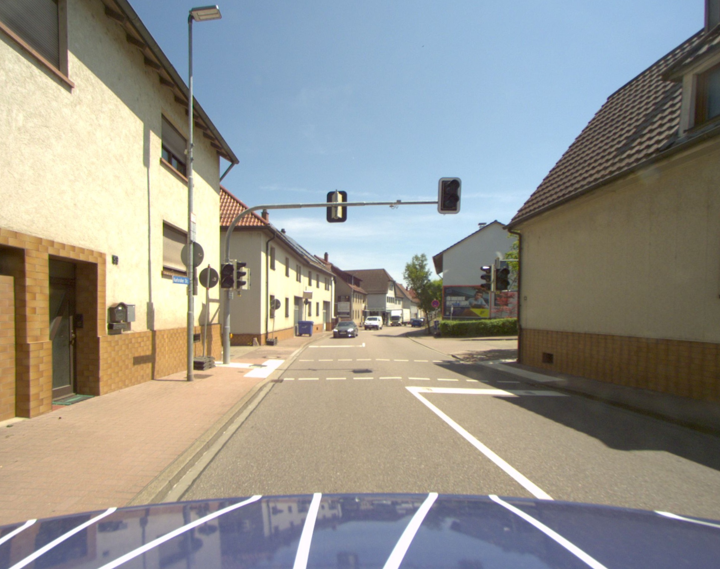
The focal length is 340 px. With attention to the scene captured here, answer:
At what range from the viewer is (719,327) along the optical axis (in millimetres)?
6486

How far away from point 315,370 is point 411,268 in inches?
867

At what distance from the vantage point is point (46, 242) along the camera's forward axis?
4.61 metres

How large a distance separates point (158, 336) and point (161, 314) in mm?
541

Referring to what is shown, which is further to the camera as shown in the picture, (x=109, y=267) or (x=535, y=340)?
(x=535, y=340)

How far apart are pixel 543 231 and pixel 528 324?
284 cm

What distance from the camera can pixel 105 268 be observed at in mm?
5808

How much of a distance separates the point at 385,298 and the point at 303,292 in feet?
149

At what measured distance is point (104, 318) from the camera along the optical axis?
5682 mm

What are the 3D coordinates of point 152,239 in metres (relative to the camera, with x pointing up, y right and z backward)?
(1.02, -4.71, -7.38)

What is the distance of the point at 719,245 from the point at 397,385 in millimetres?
6039

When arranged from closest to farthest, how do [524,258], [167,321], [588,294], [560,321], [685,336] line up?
[685,336]
[167,321]
[588,294]
[560,321]
[524,258]

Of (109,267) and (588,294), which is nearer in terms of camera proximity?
(109,267)

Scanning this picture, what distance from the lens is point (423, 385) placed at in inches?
321

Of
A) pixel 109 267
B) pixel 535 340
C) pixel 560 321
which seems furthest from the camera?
pixel 535 340

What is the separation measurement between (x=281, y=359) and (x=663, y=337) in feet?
36.6

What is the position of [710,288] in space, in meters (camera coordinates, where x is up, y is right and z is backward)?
(-0.13, 5.89, -6.67)

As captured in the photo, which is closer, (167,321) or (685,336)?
(685,336)

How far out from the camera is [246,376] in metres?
9.24

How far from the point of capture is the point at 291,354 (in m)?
15.2

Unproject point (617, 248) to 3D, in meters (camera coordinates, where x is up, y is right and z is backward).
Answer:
(0.72, 5.66, -8.60)

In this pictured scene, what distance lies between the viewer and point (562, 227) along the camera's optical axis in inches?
408

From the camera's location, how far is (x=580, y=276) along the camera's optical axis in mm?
9621
